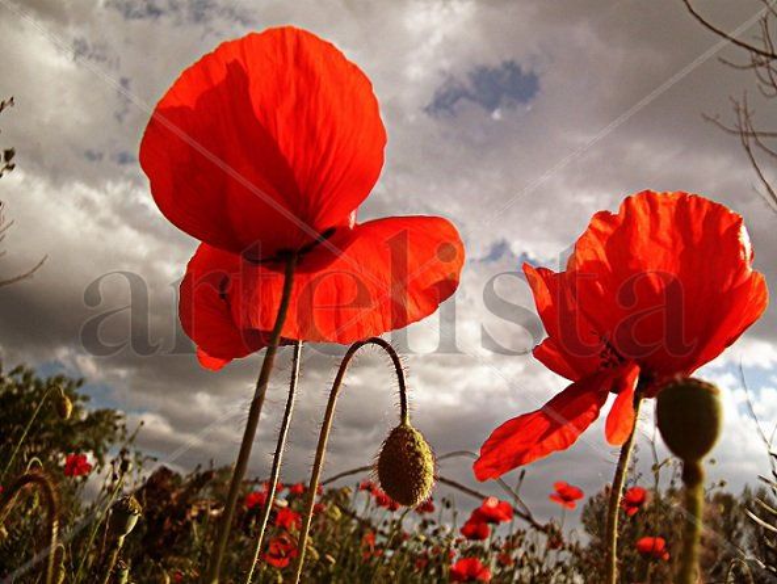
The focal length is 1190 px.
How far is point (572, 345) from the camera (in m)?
0.277
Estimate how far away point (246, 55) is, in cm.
24.9
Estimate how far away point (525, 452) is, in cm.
26.8
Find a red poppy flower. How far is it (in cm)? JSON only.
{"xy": [285, 197], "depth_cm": 25.9}
